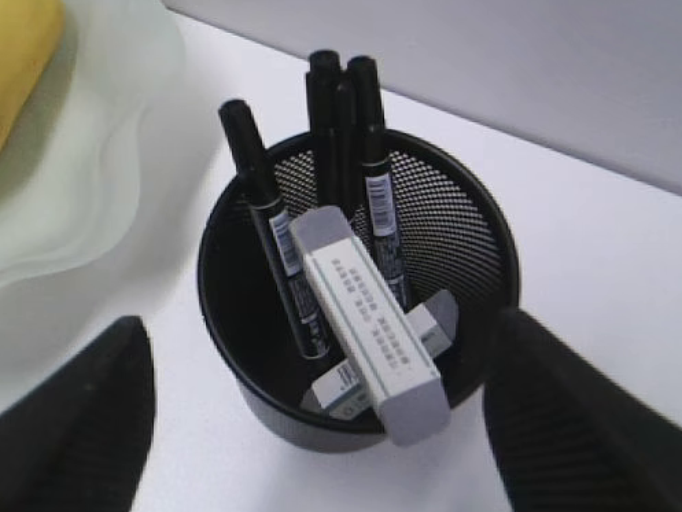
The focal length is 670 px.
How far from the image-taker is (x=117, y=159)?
0.781ft

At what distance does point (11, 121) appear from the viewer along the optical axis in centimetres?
26.5

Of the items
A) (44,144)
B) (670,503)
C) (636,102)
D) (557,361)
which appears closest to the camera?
(670,503)

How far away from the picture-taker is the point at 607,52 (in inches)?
9.66

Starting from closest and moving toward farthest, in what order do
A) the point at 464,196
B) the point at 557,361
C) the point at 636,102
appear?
1. the point at 557,361
2. the point at 464,196
3. the point at 636,102

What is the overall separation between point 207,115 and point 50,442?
0.228 meters

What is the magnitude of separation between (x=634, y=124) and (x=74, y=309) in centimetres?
22.9

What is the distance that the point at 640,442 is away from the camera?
3.18 inches

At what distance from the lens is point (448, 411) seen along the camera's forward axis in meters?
0.157

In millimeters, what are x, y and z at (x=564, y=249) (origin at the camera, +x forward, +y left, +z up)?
(284, -93, 3)

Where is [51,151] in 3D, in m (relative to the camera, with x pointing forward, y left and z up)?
(0.282, 0.122, 0.044)

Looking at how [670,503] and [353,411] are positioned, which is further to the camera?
[353,411]

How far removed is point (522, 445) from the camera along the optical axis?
0.356 feet

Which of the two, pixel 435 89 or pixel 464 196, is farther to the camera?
pixel 435 89

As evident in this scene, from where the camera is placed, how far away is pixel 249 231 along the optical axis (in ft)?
0.622

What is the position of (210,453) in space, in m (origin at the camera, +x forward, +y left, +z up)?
(0.238, 0.045, -0.068)

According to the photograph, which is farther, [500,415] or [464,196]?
[464,196]

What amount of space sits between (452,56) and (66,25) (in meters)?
0.163

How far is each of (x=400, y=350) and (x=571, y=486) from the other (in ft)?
0.230

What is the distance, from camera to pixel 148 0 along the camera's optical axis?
9.99 inches

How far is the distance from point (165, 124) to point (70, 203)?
0.051m

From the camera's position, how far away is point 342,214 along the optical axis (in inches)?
7.15

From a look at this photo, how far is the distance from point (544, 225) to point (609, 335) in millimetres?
51
